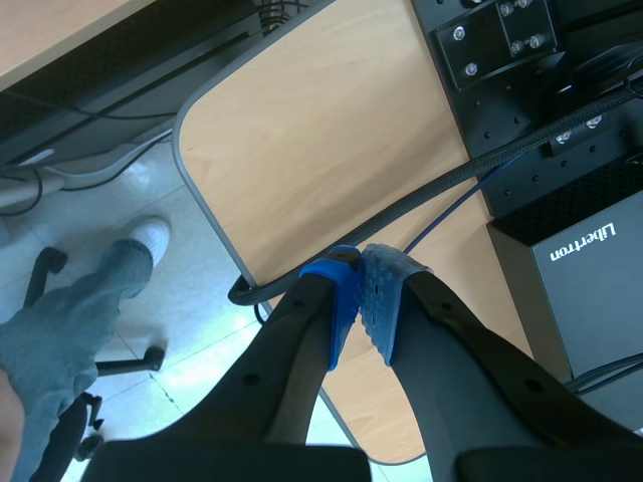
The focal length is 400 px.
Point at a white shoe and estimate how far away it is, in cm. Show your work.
Location: (153, 231)
Edge pixels: (141, 221), (165, 249)
Apparent size = √((165 - 141)² + (249 - 221)²) = 37 px
True size ≈ 9.8 cm
Distance from the camera = focal length × true size / apparent size = 400 × 9.8 / 37 = 105.9 cm
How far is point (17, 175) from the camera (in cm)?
88.8
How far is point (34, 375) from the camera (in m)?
0.626
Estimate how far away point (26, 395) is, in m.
0.594
